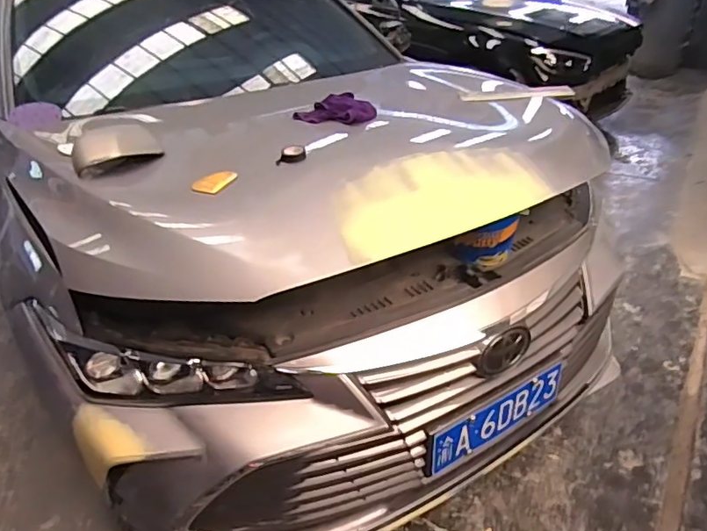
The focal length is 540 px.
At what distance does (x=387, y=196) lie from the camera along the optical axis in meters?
1.135

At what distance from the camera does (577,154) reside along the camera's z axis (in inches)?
58.15

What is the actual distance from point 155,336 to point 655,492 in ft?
5.140

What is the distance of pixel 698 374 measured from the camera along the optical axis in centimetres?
204.8

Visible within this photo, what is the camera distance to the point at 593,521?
5.113ft

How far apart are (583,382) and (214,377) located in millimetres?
1173

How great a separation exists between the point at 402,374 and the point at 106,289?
1.998 feet

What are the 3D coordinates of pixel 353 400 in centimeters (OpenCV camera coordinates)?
(0.0, 27.8, 109.6)

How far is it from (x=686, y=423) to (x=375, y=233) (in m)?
1.513

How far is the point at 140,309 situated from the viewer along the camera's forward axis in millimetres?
1167

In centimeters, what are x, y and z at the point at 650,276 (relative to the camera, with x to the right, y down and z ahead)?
(145.3, 5.2, 258.8)

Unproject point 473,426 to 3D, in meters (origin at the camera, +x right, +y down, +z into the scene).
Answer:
(0.288, 0.385, 1.266)

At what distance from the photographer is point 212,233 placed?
3.650ft

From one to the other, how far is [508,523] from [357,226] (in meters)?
1.097

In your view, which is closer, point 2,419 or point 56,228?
point 56,228

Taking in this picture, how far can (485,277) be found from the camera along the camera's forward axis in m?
1.307

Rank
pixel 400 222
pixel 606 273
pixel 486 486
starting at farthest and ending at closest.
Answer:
pixel 486 486 > pixel 606 273 > pixel 400 222

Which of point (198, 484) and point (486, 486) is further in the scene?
point (486, 486)

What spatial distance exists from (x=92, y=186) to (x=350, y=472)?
2.874 ft

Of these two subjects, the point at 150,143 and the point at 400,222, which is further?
the point at 150,143

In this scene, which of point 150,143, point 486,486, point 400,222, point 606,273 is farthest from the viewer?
point 486,486

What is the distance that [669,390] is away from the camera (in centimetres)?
198.2

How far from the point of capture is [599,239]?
1.624 meters
